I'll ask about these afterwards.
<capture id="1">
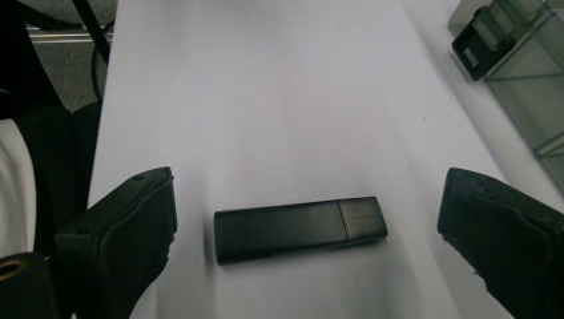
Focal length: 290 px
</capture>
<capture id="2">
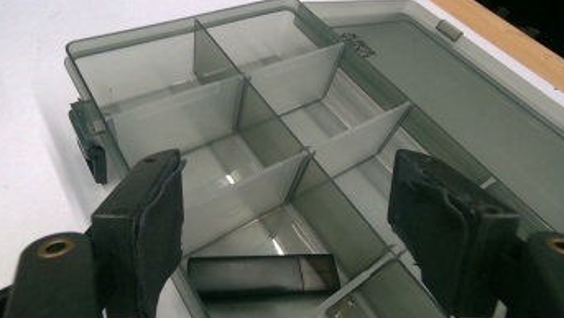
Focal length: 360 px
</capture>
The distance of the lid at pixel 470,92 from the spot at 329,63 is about 5 inches.
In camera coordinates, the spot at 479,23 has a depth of 14 inches.
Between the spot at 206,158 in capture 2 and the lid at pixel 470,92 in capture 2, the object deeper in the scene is the lid at pixel 470,92 in capture 2.
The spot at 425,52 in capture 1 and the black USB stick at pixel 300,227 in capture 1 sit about 5 inches from each other.
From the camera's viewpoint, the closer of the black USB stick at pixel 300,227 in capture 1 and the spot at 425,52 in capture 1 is the black USB stick at pixel 300,227 in capture 1.
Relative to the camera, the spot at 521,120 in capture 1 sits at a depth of 6 inches.
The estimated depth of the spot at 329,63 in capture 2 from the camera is 8 inches.
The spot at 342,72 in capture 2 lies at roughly 8 inches from the camera.
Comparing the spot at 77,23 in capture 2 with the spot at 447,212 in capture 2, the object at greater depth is the spot at 77,23 in capture 2.
